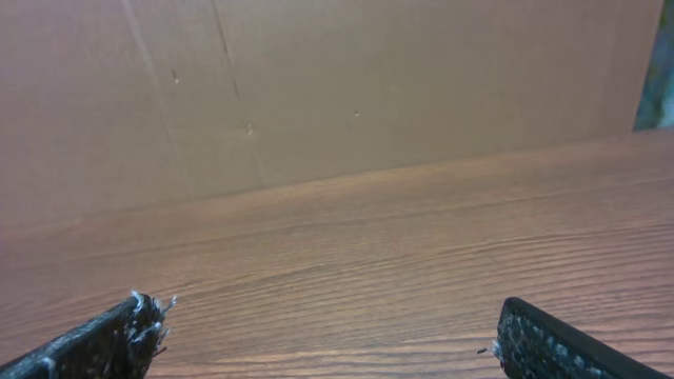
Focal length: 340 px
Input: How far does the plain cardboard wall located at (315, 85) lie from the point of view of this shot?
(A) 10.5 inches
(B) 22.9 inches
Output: B
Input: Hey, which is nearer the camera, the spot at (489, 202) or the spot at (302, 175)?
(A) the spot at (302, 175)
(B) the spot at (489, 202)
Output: B
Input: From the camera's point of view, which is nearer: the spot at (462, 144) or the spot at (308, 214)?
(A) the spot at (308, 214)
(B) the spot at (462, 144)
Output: A
